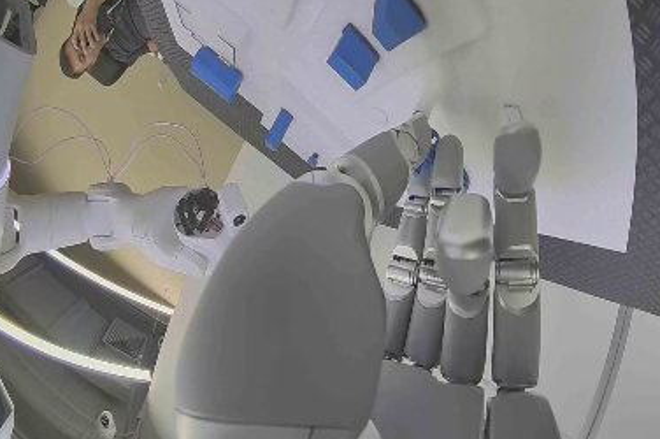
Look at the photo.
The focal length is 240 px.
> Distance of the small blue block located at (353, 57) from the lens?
110mm.
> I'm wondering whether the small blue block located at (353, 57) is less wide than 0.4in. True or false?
False.
